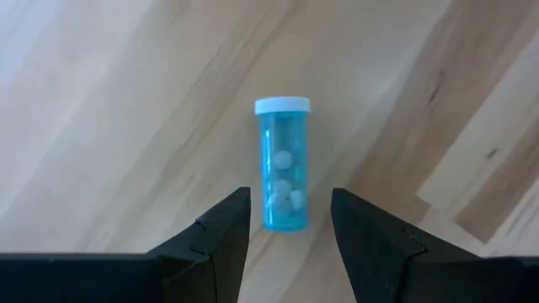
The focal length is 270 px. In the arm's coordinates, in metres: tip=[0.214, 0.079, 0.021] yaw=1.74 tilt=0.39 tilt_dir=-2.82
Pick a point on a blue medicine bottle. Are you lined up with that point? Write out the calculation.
Blue medicine bottle: at (284, 165)
Going straight down, the gripper lands at: (295, 195)
Offset right in the picture ≈ -0.005 m
Offset up in the picture ≈ 0.015 m
Picture right, in the arm's axes = (cos(yaw), sin(yaw)) = (cos(1.74), sin(1.74)) = (-0.168, 0.986)
Picture up, in the arm's axes = (-sin(yaw), cos(yaw)) = (-0.986, -0.168)
Move = offset right * picture right + offset up * picture up = -0.005 * (-0.168, 0.986) + 0.015 * (-0.986, -0.168) = (-0.014, -0.007) m
New position = tip + move = (0.214, 0.079) + (-0.014, -0.007) = (0.200, 0.072) m
Distance to move = sqrt((-0.014)^2 + (-0.007)^2) = 0.016 m
Lined up (within 0.02 m)? 0.016 < 0.02, so yes
